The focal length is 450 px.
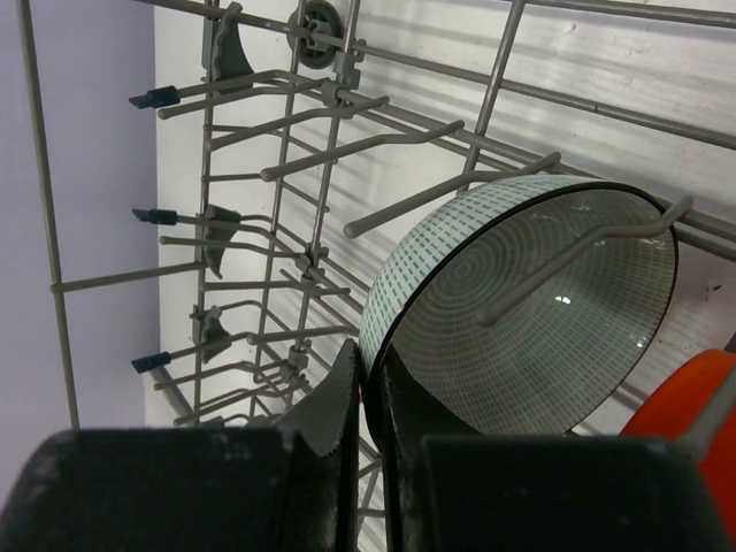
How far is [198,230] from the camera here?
0.278m

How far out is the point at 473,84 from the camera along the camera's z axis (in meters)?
0.205

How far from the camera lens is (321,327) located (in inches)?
12.82

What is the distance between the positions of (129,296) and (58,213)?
0.516 ft

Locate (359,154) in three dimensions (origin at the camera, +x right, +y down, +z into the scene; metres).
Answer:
(-0.011, -0.076, 0.269)

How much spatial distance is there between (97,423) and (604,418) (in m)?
0.794

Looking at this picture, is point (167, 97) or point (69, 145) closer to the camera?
point (167, 97)

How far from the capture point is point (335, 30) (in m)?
0.258

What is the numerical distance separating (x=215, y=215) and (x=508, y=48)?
0.193 m

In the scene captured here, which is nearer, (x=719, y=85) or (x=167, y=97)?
(x=719, y=85)

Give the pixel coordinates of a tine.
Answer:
(554, 267)

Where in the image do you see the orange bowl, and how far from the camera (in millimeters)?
(671, 405), 109 millimeters

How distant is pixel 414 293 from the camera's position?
114 mm

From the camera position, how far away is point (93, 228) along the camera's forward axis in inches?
22.26

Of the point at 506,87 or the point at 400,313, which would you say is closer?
the point at 400,313

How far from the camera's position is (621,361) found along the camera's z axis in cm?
16.6

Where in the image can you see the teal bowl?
(529, 311)

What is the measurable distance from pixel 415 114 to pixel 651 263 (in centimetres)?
13.2

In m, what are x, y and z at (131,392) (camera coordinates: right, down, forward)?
(-0.409, 0.182, 0.747)

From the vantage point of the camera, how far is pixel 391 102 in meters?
0.241
